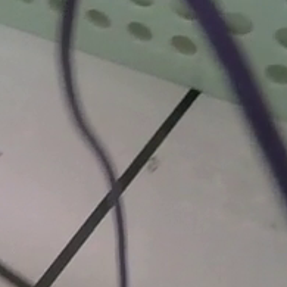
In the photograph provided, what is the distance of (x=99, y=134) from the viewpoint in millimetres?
196

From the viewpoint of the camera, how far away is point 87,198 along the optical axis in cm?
18.2

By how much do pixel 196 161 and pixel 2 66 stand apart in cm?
8.0

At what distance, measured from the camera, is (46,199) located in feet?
0.596

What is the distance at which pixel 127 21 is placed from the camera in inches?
7.47

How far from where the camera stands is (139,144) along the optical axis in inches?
7.64

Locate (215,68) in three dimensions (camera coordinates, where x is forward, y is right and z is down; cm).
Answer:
(19.2, 2.2, -2.3)

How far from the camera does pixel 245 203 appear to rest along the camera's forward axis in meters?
0.183

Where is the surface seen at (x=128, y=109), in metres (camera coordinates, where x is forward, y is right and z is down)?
(0.202, -0.006, -0.011)

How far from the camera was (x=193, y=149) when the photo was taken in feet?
0.635

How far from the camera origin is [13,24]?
0.221 metres

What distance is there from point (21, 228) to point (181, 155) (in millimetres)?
57

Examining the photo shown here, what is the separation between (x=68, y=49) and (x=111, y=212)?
0.063 metres

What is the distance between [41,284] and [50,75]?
8.0cm
